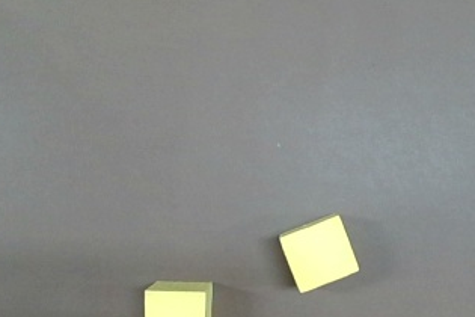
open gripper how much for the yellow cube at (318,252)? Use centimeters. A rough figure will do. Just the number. 6
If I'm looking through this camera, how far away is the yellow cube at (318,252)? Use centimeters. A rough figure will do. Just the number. 56
